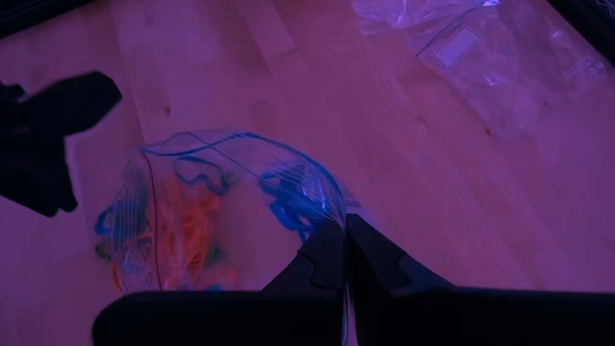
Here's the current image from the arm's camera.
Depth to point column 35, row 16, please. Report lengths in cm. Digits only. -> 45.6
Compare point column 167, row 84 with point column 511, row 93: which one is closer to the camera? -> point column 511, row 93
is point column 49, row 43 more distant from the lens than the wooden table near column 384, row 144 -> Yes
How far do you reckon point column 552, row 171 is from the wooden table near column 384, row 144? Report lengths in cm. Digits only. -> 16.5
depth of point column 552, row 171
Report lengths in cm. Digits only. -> 30.6
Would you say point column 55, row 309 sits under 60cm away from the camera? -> Yes
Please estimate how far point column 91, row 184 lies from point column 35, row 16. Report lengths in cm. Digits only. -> 29.6
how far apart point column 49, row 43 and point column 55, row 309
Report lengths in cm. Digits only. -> 36.4
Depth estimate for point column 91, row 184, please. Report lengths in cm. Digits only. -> 36.2
